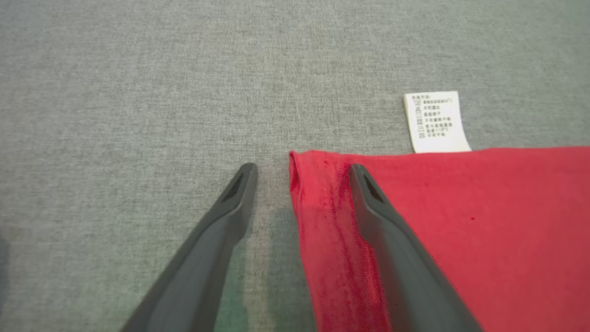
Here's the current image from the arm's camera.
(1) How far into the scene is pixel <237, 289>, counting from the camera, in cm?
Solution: Its depth is about 8.6 centimeters.
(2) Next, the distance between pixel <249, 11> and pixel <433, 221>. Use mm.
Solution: About 137 millimeters apart.
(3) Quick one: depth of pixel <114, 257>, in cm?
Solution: About 8.7 centimeters.
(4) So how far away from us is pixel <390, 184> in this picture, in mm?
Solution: Pixel <390, 184> sits about 98 millimeters away.
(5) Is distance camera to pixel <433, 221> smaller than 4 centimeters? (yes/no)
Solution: No.
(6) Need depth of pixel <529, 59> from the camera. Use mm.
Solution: About 125 millimeters.
